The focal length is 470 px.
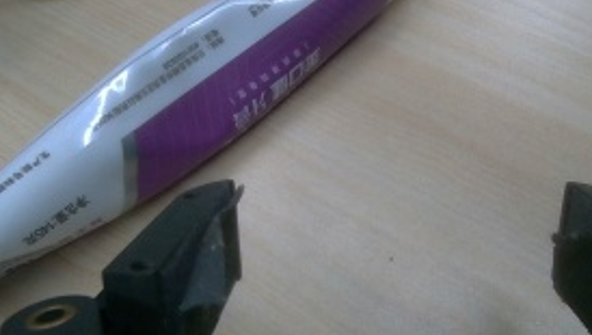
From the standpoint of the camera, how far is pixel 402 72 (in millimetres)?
163

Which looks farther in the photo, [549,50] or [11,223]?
[549,50]

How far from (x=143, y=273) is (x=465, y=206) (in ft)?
0.324

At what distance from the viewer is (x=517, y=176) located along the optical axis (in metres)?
0.137

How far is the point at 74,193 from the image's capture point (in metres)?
0.125

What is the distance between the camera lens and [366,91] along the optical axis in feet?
0.528

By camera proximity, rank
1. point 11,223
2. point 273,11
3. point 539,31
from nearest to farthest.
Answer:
point 11,223
point 273,11
point 539,31

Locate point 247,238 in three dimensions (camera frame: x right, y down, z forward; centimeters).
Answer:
(-1.4, 2.1, 13.9)

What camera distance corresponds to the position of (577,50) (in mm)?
158

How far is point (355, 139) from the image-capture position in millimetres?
152

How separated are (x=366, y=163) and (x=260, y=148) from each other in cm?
3.5

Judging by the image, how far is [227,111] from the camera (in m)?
0.143

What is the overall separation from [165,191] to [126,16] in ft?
0.279

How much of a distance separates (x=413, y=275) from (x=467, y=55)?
0.278ft

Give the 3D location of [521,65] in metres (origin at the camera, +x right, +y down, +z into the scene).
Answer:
(0.080, -0.036, 0.158)

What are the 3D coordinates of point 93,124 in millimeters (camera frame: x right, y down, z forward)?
(-51, -11, 127)

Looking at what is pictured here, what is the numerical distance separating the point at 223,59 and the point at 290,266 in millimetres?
63

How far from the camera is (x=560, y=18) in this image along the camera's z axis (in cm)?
16.7

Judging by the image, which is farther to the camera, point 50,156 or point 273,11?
point 273,11

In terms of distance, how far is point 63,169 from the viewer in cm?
12.3

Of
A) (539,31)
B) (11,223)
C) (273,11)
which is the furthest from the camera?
(539,31)

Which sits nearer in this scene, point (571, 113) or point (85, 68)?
point (571, 113)
